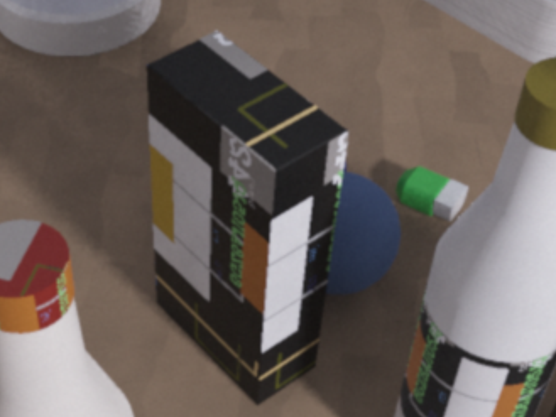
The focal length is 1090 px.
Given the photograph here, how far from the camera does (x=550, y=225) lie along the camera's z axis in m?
0.404

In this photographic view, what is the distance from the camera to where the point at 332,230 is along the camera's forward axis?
0.496m

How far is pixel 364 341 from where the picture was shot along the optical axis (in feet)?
1.927

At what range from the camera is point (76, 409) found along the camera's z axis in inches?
13.64

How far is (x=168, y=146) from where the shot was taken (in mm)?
498

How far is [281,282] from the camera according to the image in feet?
1.617

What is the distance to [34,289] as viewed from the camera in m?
0.303
